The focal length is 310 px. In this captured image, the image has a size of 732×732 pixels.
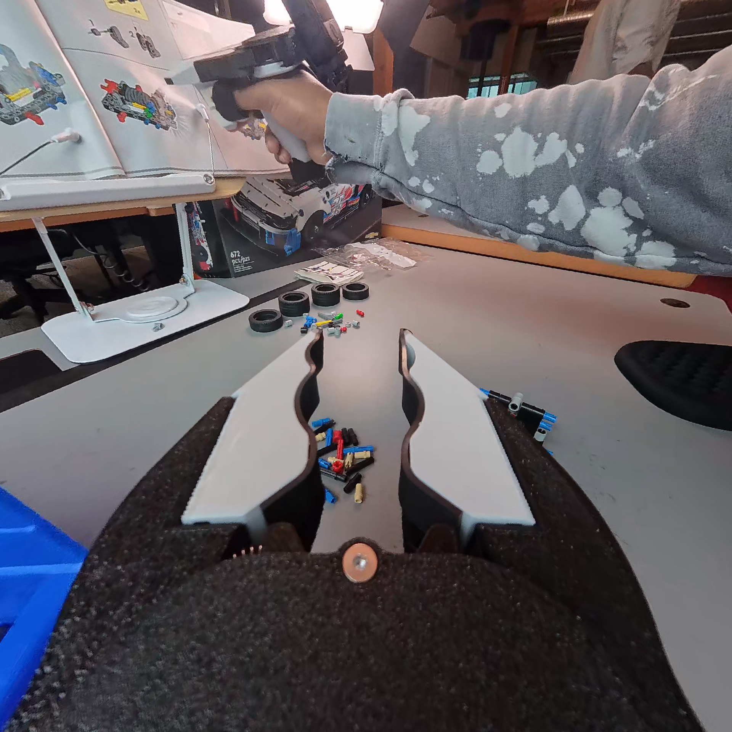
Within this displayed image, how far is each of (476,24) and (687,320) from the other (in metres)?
6.694

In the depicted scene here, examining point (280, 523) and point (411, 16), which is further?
point (411, 16)

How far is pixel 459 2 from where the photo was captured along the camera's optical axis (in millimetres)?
4355

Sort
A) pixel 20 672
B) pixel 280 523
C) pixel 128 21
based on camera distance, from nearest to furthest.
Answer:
pixel 280 523, pixel 20 672, pixel 128 21

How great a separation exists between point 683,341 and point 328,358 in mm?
442

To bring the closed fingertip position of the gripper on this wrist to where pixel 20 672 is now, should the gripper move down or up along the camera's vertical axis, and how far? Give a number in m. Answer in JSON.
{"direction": "down", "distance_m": 0.117}

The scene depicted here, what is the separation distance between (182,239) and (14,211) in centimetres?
17.5

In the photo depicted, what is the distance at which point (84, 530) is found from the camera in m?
0.192

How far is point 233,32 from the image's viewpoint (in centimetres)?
42.2

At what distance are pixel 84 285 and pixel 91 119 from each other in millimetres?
2515

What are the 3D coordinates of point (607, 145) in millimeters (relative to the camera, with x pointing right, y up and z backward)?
(186, 170, -236)

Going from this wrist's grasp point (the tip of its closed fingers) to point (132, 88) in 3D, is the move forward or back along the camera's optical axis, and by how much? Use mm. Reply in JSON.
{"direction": "forward", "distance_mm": 177}

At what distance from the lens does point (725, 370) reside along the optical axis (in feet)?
0.978

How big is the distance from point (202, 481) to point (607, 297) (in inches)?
24.33

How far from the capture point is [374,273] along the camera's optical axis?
585mm

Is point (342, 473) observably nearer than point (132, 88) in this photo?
Yes

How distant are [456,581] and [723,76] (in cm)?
33.8

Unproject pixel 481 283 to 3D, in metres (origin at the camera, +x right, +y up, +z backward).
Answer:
(0.206, 0.148, -0.548)

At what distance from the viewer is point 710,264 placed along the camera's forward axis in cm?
25.7

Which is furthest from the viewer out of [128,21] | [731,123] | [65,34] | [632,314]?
[632,314]

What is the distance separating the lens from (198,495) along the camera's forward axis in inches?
2.61

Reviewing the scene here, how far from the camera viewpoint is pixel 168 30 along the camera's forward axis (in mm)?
359

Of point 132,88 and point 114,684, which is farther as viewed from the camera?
point 132,88

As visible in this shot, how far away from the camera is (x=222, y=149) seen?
0.402 m

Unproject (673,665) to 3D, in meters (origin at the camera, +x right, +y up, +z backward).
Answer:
(0.143, -0.139, -0.143)

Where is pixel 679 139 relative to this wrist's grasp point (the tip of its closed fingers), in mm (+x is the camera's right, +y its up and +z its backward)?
(214, 141, -58)

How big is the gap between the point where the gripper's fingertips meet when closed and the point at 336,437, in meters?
0.121
